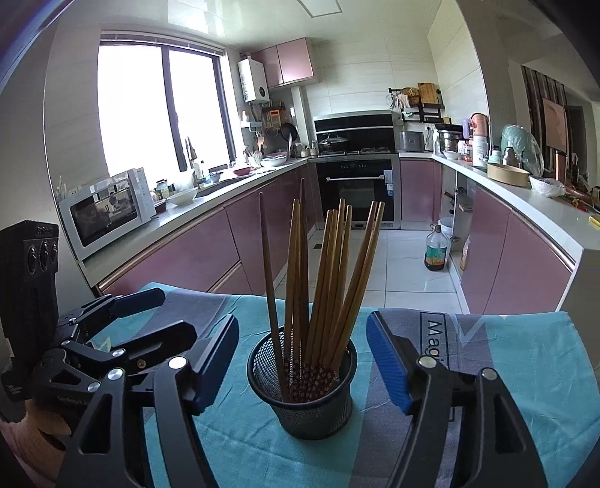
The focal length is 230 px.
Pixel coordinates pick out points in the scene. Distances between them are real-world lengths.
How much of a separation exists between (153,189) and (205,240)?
2.294 ft

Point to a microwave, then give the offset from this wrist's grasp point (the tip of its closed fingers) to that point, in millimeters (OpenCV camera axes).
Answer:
(109, 210), offset (-763, -230, 528)

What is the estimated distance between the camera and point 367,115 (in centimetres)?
214.5

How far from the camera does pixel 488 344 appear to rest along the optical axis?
222 millimetres

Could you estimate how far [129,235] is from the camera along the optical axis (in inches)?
29.35

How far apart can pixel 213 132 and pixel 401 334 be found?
92.32 inches

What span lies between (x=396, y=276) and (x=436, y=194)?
992 millimetres

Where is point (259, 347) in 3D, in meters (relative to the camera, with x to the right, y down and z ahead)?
(-0.038, 0.078, 0.194)

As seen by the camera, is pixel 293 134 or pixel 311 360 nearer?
pixel 311 360

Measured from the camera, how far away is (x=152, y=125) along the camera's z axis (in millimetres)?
1210

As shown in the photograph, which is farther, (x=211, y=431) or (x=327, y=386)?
(x=211, y=431)

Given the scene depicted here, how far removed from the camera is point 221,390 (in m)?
0.249

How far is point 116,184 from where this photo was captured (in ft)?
2.151

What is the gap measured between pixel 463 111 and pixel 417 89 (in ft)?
2.661

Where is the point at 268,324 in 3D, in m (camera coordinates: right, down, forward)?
(-0.052, 0.100, 0.346)

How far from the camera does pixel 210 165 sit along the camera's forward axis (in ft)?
6.374

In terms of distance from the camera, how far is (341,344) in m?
0.176

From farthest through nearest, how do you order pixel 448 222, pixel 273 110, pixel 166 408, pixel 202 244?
1. pixel 273 110
2. pixel 448 222
3. pixel 202 244
4. pixel 166 408
